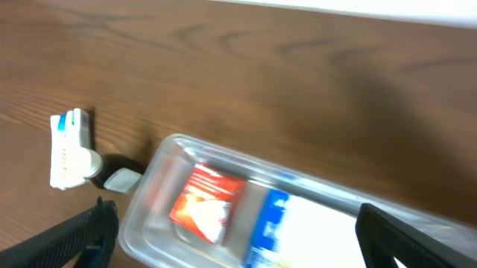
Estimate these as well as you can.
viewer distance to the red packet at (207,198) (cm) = 30.0
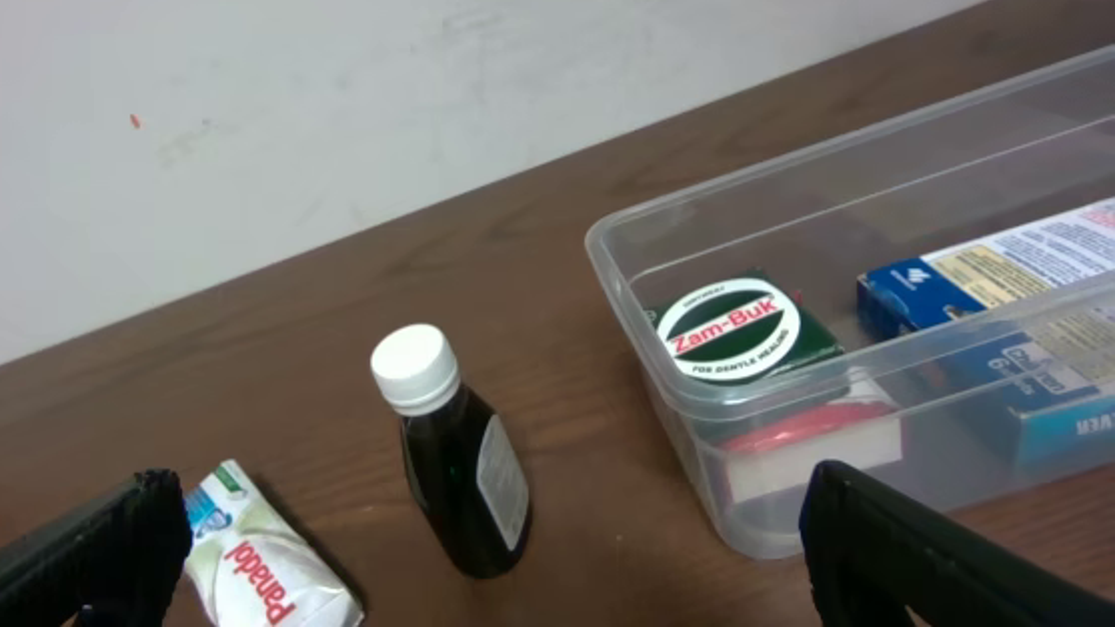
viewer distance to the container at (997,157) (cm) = 30.7
